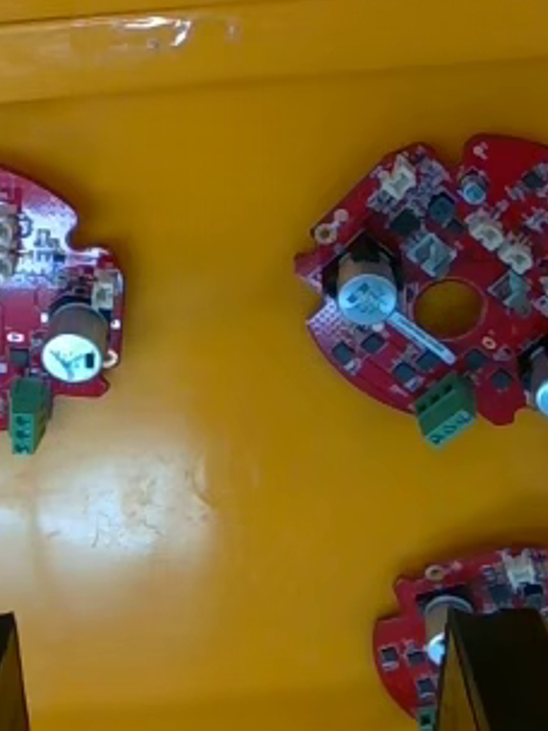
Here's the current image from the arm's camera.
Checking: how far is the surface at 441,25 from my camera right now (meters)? From the viewpoint of this photo, the surface at 441,25 is 0.172 meters away.
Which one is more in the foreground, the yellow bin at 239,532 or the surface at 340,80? Comparing the yellow bin at 239,532 and the surface at 340,80, the smaller distance from the camera belongs to the surface at 340,80.
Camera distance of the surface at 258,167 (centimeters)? The camera is separated from the surface at 258,167 by 24.8 centimeters.
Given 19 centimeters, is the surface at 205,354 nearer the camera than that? No.
